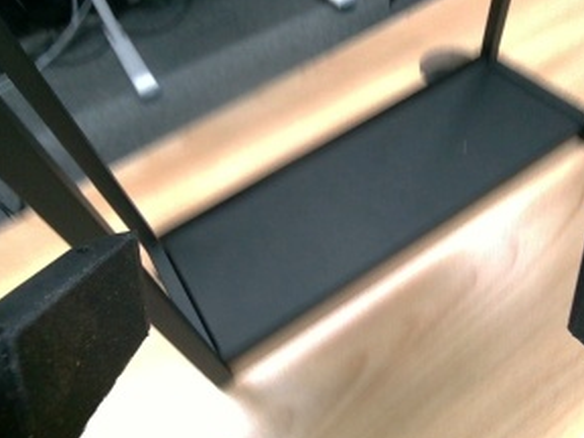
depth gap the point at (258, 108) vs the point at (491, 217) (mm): 119
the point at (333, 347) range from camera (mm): 290
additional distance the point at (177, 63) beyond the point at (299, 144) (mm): 1262
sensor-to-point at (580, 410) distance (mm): 246
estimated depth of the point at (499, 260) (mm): 306
